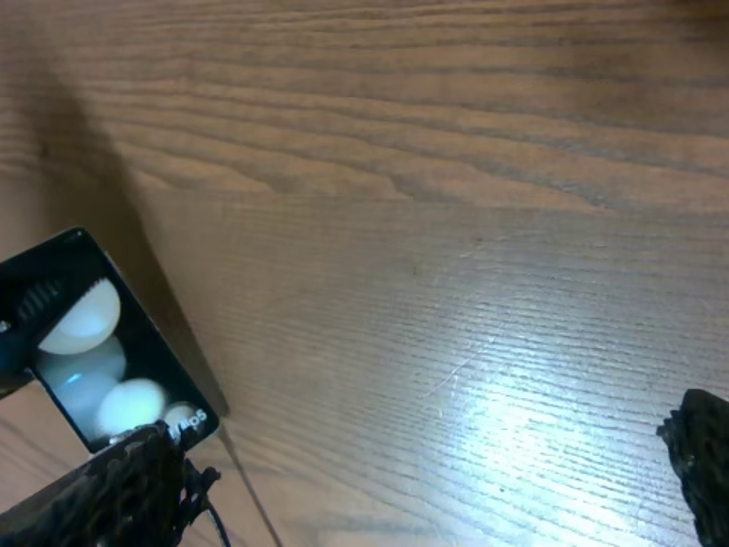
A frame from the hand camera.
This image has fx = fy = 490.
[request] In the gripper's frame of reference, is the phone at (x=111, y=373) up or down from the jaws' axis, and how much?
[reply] down 4.5 inches
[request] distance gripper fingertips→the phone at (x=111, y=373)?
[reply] about 11.2 inches
